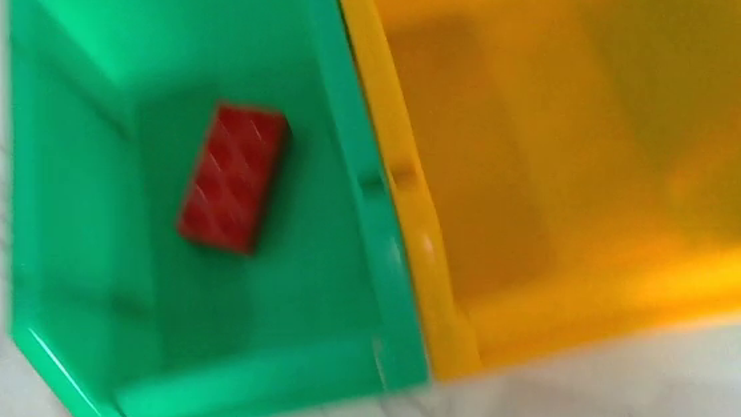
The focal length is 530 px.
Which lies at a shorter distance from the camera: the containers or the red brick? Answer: The containers.
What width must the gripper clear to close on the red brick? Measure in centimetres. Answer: 3.3 cm.
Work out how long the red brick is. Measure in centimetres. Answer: 6.4 cm.
